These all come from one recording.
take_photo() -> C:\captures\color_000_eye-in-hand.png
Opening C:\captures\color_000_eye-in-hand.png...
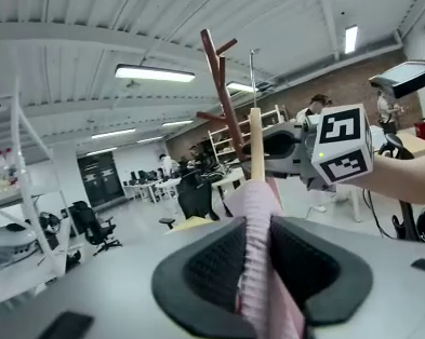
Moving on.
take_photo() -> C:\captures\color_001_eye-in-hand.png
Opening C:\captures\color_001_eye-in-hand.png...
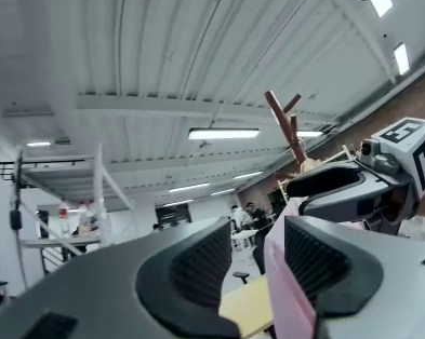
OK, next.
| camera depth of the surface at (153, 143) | 3.12 m |
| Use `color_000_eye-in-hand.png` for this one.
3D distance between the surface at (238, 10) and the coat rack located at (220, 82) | 2.18 m |
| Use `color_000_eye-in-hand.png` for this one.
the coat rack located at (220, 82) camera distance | 0.50 m |
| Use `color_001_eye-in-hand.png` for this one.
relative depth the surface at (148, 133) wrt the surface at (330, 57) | 1.11 m |
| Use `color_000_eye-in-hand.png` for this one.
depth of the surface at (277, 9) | 1.58 m |
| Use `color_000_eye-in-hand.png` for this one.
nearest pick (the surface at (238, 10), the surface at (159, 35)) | the surface at (238, 10) |
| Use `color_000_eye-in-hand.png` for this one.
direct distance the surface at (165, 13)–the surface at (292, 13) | 1.95 m |
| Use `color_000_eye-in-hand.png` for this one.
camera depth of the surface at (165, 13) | 1.49 m |
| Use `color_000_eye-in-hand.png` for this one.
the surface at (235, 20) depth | 1.84 m |
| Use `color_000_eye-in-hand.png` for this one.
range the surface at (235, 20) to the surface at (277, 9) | 0.68 m |
